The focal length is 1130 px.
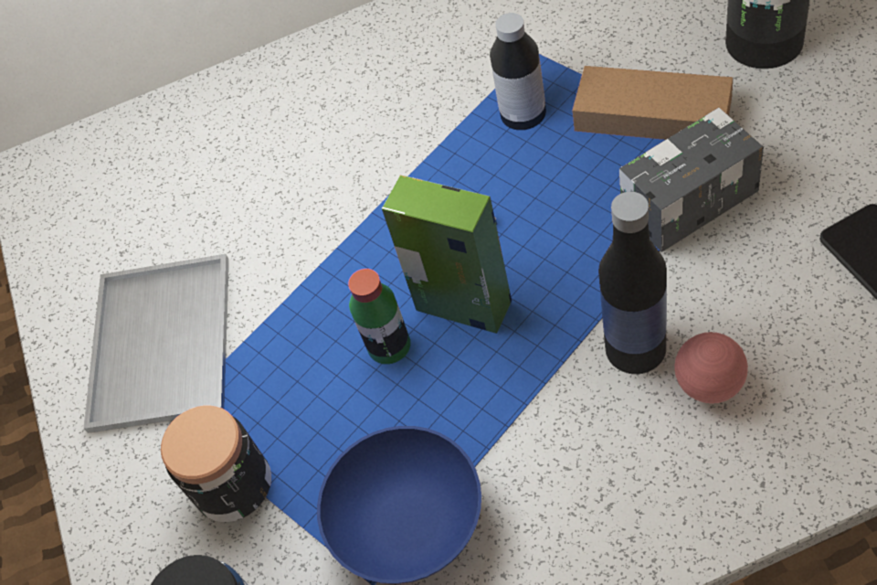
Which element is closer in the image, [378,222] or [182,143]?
[378,222]

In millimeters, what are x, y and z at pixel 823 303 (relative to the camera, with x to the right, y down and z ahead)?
(379, 11, 1111)

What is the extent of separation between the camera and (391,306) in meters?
1.088

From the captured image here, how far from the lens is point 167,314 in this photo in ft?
4.036

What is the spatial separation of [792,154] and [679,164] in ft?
0.524

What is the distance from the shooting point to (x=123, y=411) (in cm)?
117.1

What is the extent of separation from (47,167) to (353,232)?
42.1 cm

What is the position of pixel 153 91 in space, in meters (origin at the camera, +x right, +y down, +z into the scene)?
(-0.363, -0.255, 1.435)

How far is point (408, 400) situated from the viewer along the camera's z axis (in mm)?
1126

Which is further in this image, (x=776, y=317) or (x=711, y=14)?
(x=711, y=14)

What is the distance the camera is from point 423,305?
116.5cm

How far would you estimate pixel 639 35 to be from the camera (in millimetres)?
1349

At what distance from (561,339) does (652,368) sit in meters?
0.096

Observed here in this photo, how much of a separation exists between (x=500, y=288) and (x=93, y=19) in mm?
599

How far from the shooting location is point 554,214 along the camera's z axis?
4.008ft

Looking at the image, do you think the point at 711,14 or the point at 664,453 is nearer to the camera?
the point at 664,453

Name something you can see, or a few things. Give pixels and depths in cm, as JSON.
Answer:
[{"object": "ball", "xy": [711, 367], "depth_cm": 102.3}, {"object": "bottle", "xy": [517, 74], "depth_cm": 122.0}]

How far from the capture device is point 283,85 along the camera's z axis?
1.402 meters
